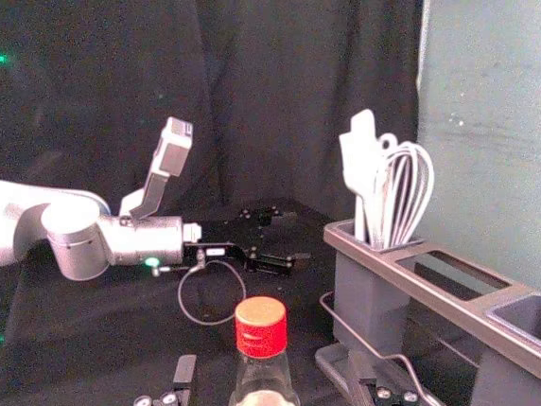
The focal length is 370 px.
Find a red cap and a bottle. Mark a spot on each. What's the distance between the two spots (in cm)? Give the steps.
Red cap: at (261, 330), depth ~ 20.0 cm
Bottle: at (263, 402), depth ~ 20.5 cm
Offset across the image ~ 4.1 cm
Depth offset = 20.5 - 20.0 = 0.5 cm
Distance = sqrt(offset across the image**2 + depth offset**2) = sqrt(4.1**2 + 0.5**2) = 4.1 cm
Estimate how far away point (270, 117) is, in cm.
86.9
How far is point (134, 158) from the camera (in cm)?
81.2
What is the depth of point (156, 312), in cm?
50.8
